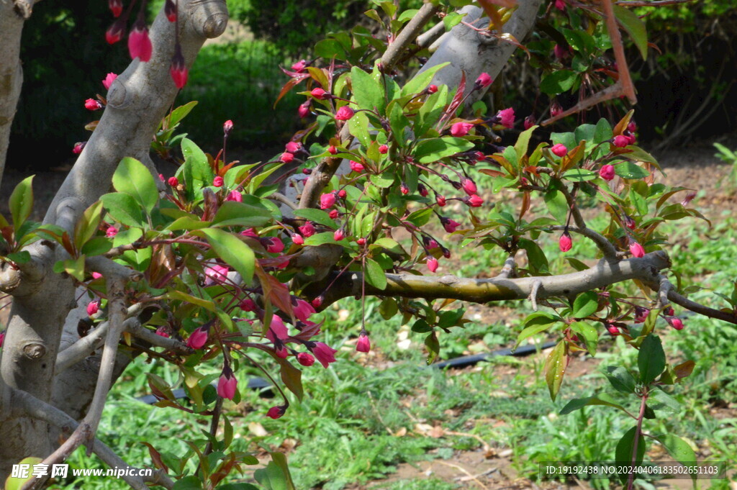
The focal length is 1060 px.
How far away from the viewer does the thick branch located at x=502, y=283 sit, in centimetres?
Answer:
113.6 cm.
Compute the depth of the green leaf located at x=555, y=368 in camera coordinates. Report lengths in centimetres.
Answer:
110.5 cm.
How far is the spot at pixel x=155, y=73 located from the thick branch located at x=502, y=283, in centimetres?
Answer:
43.3 cm.
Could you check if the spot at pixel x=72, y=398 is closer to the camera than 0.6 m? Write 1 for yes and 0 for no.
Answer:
0
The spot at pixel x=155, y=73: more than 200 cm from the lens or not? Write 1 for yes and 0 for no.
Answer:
0
